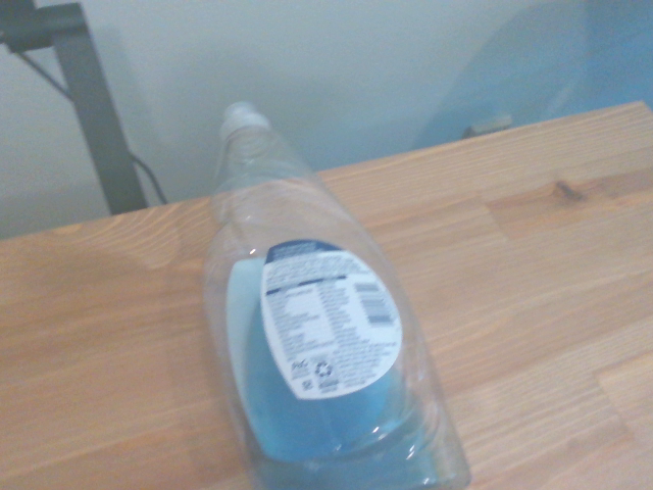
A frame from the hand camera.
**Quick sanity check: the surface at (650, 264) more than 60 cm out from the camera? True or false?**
false

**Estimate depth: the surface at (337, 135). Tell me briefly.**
Approximately 86.1 cm.

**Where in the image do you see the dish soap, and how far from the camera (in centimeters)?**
(316, 357), 27.7 cm

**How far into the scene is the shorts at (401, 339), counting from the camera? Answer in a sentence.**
I can't tell, because I don't see any shorts.

